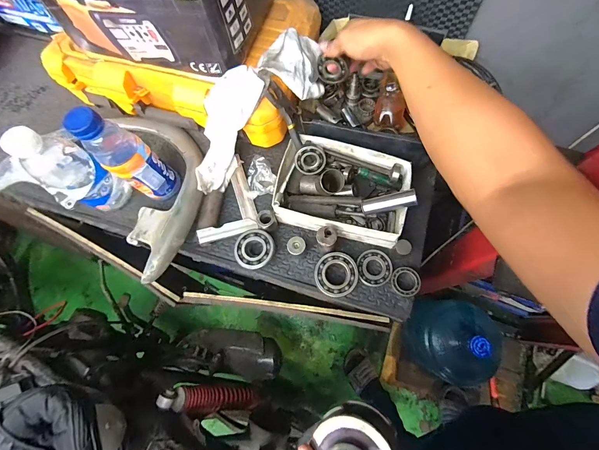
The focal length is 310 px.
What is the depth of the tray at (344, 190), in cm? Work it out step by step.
Opposite edges: (277, 173), (416, 205)
Physical size ≈ 24.8 cm
Apparent size = √((416 - 277)² + (205 - 173)²) = 143 px
Distance = focal length · physical size / apparent size = 310 · 24.8 / 143 = 53.8 cm
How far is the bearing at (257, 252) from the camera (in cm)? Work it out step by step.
Opposite edges: (234, 249), (275, 249)
Physical size ≈ 7.1 cm
Apparent size = 275 - 234 = 41 px
Distance = focal length · physical size / apparent size = 310 · 7.1 / 41 = 53.7 cm
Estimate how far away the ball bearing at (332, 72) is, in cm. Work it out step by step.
Opposite edges: (318, 70), (350, 71)
Physical size ≈ 5.3 cm
Apparent size = √((350 - 318)² + (71 - 70)²) = 32 px
Distance = focal length · physical size / apparent size = 310 · 5.3 / 32 = 51.3 cm
